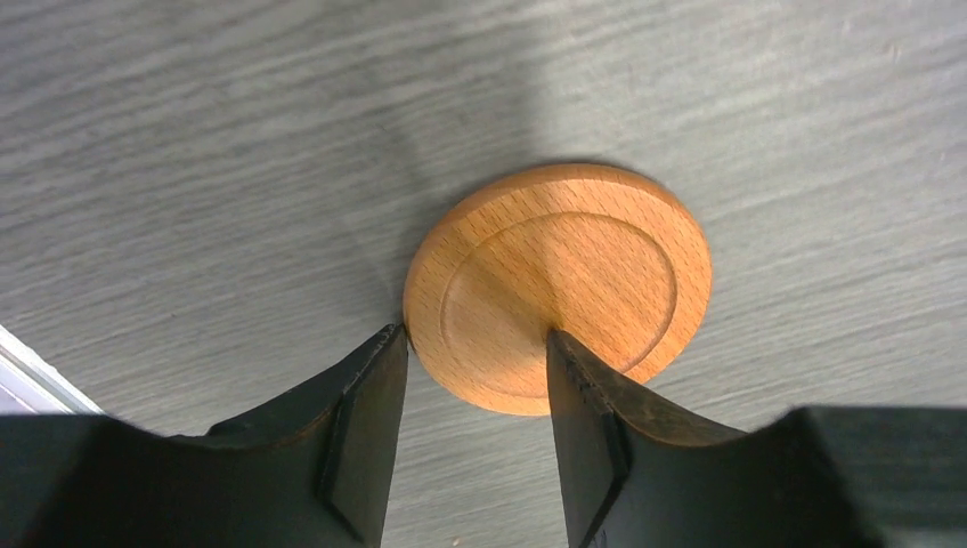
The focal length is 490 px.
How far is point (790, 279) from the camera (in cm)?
15.4
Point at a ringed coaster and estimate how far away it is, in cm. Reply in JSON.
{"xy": [569, 251], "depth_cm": 13.4}
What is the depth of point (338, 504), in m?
0.08
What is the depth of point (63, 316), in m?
0.14
